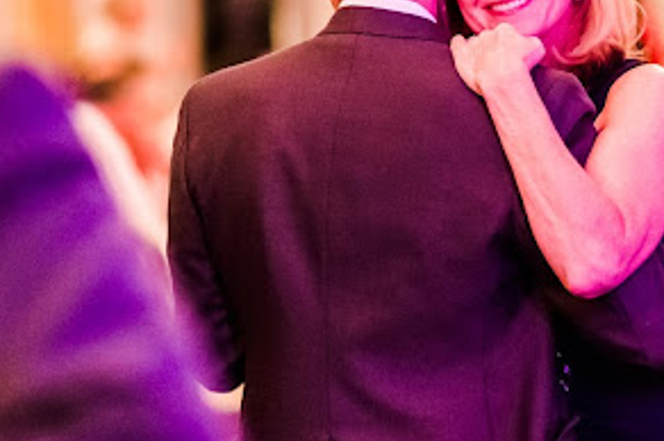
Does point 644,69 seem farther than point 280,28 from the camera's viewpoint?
No

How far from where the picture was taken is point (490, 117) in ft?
7.83

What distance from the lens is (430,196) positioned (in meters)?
2.36

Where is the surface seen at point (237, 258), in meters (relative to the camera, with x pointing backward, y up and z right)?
(-2.45, -0.04, -0.11)

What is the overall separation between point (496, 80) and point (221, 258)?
1.29 feet

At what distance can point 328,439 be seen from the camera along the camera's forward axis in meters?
2.40

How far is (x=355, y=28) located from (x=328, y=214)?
0.23 meters

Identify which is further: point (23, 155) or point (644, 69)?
point (644, 69)

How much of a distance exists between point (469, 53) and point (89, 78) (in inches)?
126

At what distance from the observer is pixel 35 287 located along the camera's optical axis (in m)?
1.07

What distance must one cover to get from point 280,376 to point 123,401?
1360mm

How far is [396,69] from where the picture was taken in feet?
7.93

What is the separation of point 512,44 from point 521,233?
0.71 feet

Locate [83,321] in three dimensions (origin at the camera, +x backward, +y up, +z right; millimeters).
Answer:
(-1072, -51, -125)

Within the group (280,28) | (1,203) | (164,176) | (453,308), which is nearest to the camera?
(1,203)

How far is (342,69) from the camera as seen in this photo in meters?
2.43

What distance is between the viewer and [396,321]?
237 cm

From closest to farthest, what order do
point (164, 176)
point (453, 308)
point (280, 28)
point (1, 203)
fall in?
point (1, 203), point (453, 308), point (164, 176), point (280, 28)

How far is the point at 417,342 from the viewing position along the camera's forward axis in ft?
7.78

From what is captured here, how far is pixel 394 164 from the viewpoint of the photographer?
2371 millimetres

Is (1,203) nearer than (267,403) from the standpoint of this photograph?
Yes

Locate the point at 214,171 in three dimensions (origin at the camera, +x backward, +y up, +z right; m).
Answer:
(-2.46, 0.06, -0.14)

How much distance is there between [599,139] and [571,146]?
5 cm
